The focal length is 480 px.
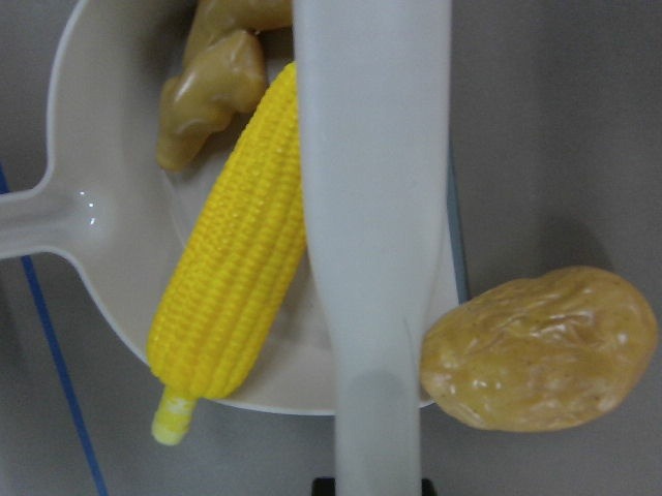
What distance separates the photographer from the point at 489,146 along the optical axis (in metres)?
0.213

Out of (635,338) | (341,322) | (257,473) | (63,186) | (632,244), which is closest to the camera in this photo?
(341,322)

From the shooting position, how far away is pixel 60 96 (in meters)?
0.215

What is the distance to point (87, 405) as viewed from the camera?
35.0 cm

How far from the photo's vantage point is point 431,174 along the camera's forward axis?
0.114 metres

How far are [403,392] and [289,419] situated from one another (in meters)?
0.191

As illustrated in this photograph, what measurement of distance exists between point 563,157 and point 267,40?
0.150 meters

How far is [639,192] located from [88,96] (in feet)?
0.819

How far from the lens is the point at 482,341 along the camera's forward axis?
19.1cm

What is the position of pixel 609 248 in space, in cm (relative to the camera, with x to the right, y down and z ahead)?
(12.0, 0.1, 20.7)

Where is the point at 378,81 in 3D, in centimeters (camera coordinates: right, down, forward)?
(1.0, -3.7, 10.7)

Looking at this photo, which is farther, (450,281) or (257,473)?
(257,473)

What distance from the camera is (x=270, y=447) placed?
0.299 metres

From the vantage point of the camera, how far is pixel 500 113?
0.208 m

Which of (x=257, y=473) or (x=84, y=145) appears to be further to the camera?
(x=257, y=473)

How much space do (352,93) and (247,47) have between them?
0.133 m

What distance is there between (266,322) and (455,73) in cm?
13.9

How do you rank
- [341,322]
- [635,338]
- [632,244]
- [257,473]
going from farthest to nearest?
[257,473] > [632,244] > [635,338] > [341,322]

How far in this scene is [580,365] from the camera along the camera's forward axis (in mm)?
179

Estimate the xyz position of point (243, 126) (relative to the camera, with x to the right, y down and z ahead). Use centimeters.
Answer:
(-4.7, -6.4, 25.5)

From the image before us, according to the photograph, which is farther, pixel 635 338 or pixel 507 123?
pixel 507 123

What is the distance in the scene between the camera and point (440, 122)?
0.373 feet

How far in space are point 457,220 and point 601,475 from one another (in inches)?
5.65
